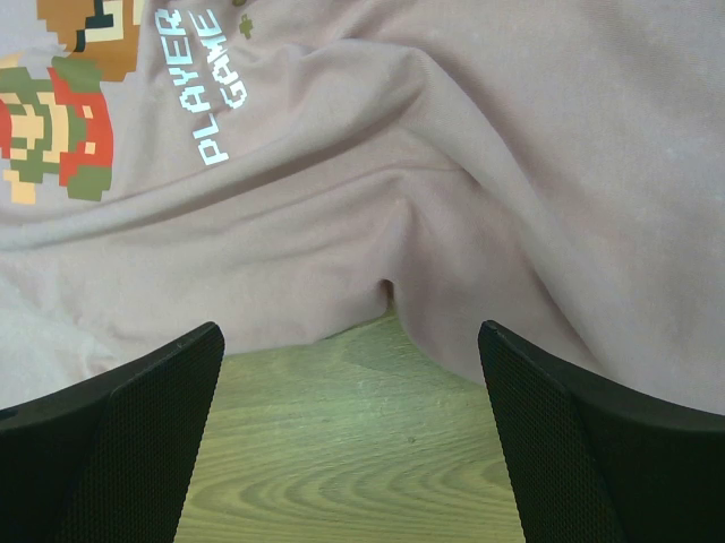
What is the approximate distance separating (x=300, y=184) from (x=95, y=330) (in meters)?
0.162

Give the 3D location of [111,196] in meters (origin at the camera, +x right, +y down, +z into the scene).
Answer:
(-0.147, -0.045, 0.255)

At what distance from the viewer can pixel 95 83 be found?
25.2 centimetres

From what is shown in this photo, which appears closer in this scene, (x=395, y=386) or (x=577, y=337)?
(x=577, y=337)

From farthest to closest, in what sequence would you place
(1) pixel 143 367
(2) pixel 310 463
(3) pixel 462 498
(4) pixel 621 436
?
1. (2) pixel 310 463
2. (3) pixel 462 498
3. (1) pixel 143 367
4. (4) pixel 621 436

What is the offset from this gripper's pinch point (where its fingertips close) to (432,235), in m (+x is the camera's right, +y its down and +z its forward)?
(0.036, -0.037, 0.052)

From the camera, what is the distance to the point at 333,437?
0.743ft

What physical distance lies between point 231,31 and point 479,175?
14.6 centimetres

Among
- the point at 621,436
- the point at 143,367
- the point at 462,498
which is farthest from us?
the point at 462,498

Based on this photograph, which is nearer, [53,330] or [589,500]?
[589,500]

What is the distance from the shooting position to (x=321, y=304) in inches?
8.69

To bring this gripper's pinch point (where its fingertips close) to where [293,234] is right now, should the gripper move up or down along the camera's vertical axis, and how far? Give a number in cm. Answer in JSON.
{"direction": "up", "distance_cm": 3.9}

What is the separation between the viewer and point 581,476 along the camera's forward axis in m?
0.080

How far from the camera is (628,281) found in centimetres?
17.8

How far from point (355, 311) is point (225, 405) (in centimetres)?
9.6

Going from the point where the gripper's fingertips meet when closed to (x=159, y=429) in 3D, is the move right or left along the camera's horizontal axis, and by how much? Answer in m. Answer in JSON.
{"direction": "left", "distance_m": 0.043}

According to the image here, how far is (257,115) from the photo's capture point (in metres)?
0.223

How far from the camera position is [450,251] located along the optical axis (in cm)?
19.9

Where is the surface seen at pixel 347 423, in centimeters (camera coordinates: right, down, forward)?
(-0.9, 7.5, 22.3)

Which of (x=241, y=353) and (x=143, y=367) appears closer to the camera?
(x=143, y=367)

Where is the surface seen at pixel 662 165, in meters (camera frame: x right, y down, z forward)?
(0.115, -0.042, 0.171)

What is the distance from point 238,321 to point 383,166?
0.110 m

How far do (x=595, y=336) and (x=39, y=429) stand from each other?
18.6cm

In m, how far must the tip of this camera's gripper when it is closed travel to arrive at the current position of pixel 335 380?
0.082

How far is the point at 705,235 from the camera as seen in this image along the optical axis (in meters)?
0.168

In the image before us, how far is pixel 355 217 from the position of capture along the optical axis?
0.695 ft

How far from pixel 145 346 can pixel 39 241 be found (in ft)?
0.334
